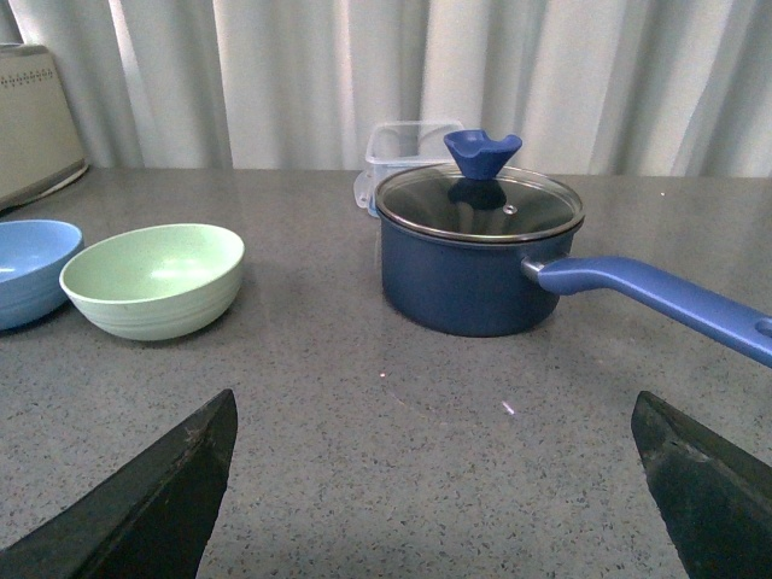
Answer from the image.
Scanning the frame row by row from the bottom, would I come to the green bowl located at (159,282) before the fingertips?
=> no
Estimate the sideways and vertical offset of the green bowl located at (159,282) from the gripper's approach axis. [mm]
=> 216 mm to the left, 139 mm down
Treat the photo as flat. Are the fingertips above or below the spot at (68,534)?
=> above
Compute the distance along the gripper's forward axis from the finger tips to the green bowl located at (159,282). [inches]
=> approximately 12.1 in
